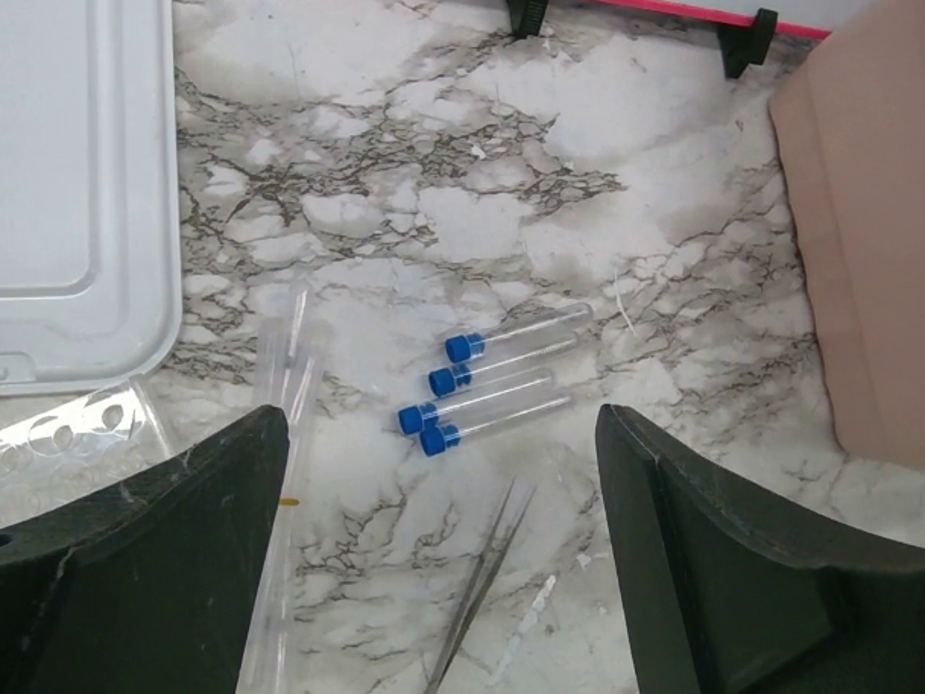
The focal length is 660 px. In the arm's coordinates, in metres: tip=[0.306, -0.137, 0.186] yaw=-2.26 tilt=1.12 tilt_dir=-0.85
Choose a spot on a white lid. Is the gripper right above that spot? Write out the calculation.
White lid: pixel (12, 299)
Spot straight below the gripper: (341, 455)
Gap right in the image ≈ -0.136 m
Gap up in the image ≈ 0.059 m
Image right, in the arm's axes = (cos(yaw), sin(yaw)) = (cos(-2.26), sin(-2.26)) = (-0.636, -0.772)
Image up, in the arm's axes = (-sin(yaw), cos(yaw)) = (0.772, -0.636)
Move = gap right × image right + gap up × image up = -0.136 × (-0.636, -0.772) + 0.059 × (0.772, -0.636) = (0.132, 0.067) m
Goal = tip + move = (0.306, -0.137) + (0.132, 0.067) = (0.438, -0.070) m
Length of the move = √(0.132² + 0.067²) = 0.148 m
Lined up (within 0.02 m)? 0.148 ≥ 0.02, so no
